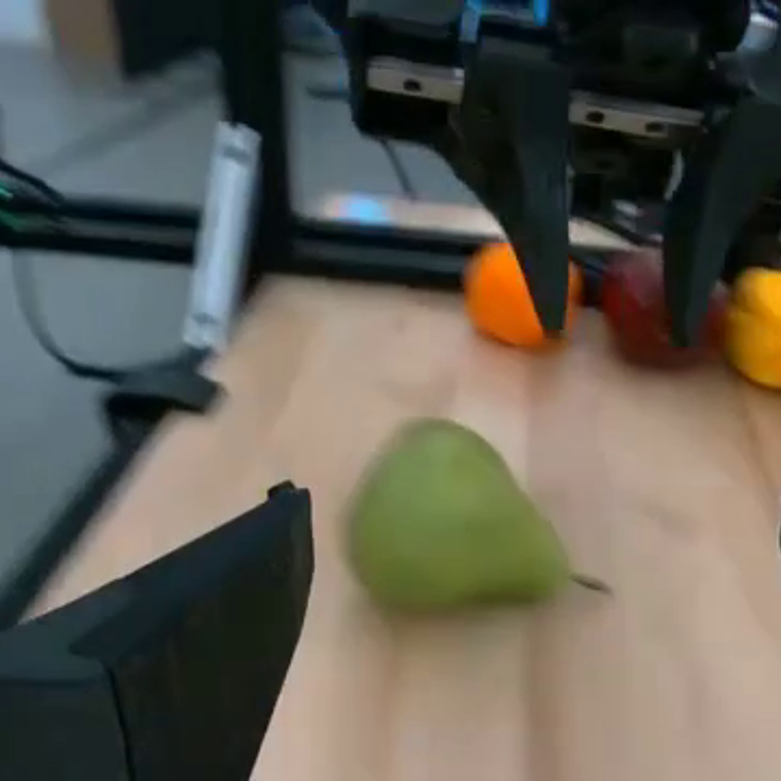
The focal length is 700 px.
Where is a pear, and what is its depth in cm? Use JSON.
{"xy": [445, 534], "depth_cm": 26.5}
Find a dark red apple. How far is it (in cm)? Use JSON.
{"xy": [641, 304], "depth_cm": 44.4}
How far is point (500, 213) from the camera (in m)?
0.226
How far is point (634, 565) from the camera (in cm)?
32.7
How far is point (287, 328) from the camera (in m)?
0.473
